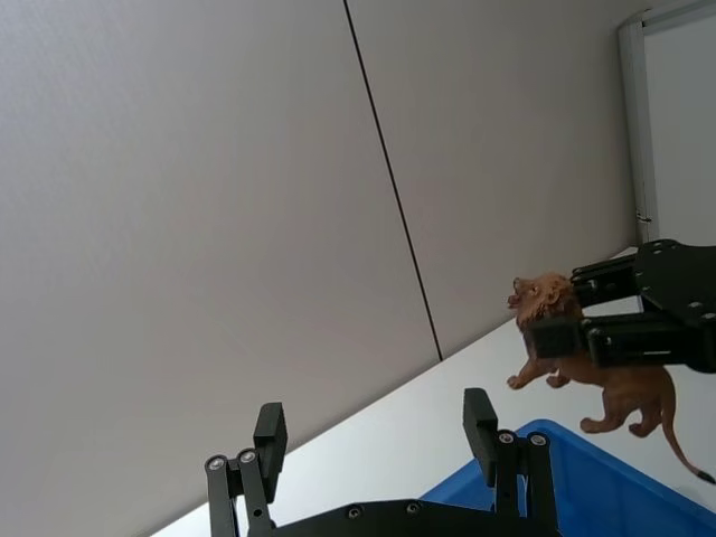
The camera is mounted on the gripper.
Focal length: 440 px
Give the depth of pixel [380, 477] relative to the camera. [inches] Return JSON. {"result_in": 17.5}
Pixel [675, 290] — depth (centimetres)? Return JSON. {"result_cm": 19.2}
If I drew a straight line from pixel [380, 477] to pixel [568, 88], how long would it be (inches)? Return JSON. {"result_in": 23.1}
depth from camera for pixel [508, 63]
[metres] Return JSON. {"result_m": 0.585}
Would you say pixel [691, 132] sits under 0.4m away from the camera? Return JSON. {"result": false}
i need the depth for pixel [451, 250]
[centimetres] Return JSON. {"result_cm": 59.3}
